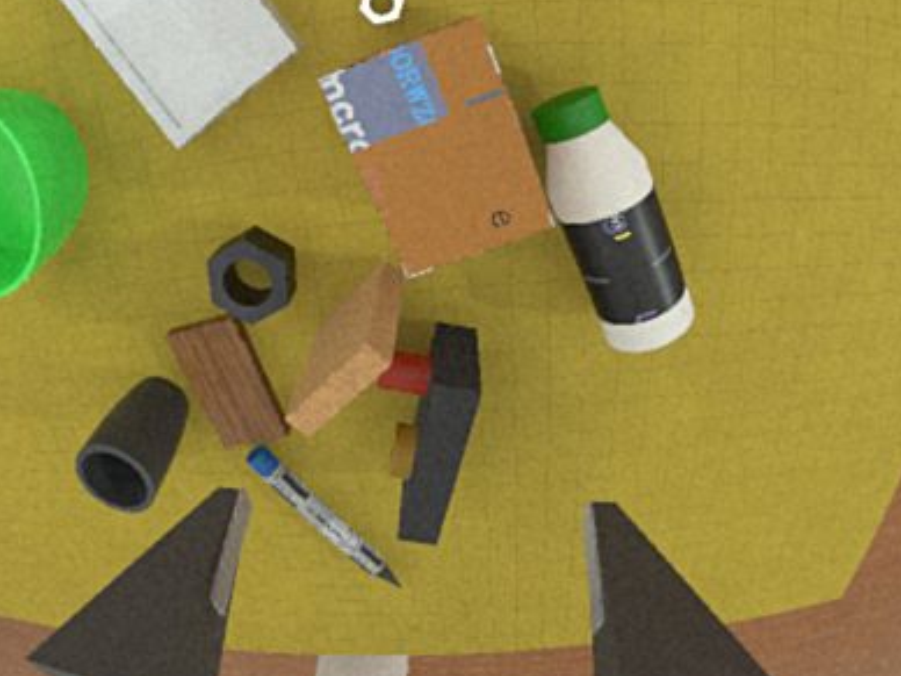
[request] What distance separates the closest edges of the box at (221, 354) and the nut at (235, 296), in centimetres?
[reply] 0.9 cm.
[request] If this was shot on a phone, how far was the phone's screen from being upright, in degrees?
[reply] 60 deg.
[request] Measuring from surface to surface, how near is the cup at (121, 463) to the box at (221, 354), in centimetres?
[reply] 1.1 cm.
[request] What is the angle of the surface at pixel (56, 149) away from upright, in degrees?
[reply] 6 deg.
